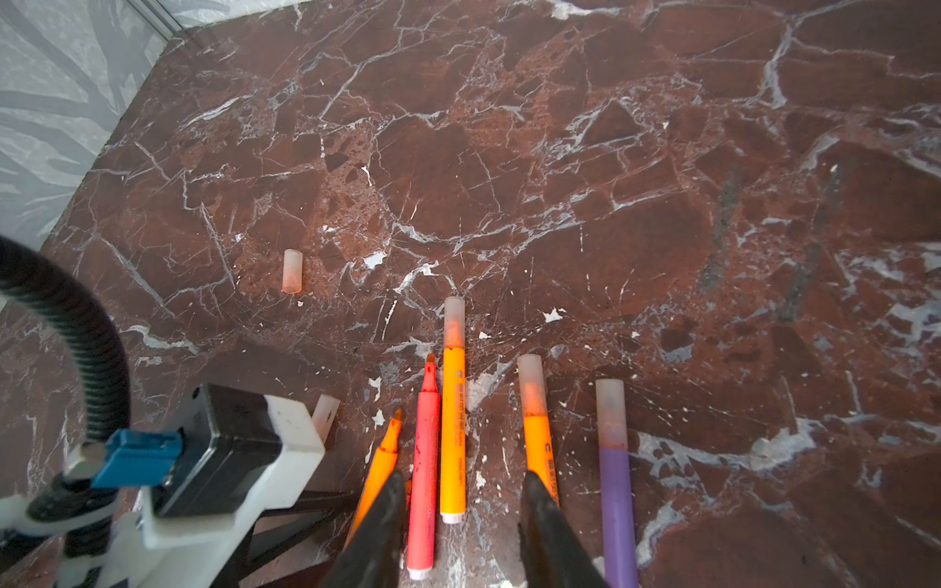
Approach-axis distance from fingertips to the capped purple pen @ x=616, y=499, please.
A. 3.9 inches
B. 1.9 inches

B

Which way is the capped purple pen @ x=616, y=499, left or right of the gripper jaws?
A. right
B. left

A

